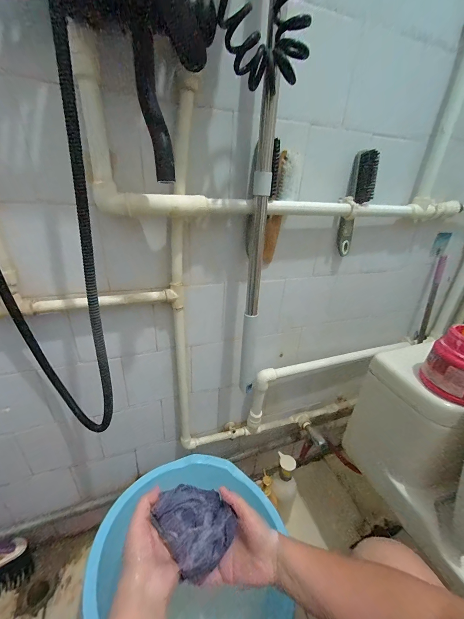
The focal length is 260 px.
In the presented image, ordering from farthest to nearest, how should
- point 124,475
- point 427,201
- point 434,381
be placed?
point 124,475 → point 427,201 → point 434,381

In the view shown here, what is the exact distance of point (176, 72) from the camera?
36.6 centimetres

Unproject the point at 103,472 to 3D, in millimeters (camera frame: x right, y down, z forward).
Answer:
(-332, 423, 683)

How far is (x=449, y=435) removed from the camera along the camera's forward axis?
0.46 m

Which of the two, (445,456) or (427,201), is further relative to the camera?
(427,201)

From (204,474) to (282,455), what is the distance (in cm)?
25.9

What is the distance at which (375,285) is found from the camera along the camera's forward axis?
93.0 cm

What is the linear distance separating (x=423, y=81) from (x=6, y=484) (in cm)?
132.6

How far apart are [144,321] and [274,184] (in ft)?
1.20

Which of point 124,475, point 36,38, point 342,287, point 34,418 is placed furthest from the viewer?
point 342,287

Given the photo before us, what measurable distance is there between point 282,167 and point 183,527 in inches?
22.95

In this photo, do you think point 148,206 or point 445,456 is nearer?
point 148,206

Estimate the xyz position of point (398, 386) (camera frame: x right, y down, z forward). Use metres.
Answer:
(0.321, 0.148, 0.507)

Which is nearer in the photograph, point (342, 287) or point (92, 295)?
point (92, 295)

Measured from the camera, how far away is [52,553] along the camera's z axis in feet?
2.40

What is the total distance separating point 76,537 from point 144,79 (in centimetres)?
109.4

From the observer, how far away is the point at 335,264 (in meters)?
0.64

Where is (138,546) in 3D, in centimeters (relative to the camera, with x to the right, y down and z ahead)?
(-11.1, 28.3, 31.4)

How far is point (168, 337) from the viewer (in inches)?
22.58

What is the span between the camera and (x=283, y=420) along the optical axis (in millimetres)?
817

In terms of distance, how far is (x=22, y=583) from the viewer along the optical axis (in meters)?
0.68

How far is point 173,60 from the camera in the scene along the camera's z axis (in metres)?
0.36

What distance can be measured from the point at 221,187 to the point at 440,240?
27.88 inches
